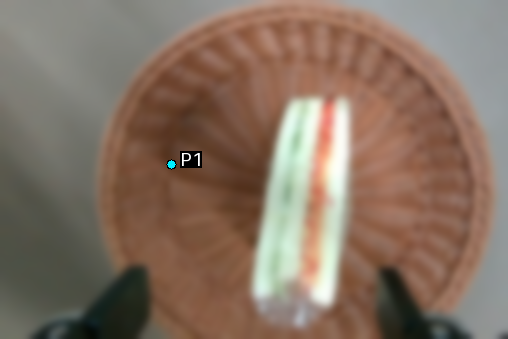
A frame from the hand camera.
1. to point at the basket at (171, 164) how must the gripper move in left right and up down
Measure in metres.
0.091 m left / 0.012 m up
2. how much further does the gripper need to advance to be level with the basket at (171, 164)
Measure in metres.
Approx. 0.169 m
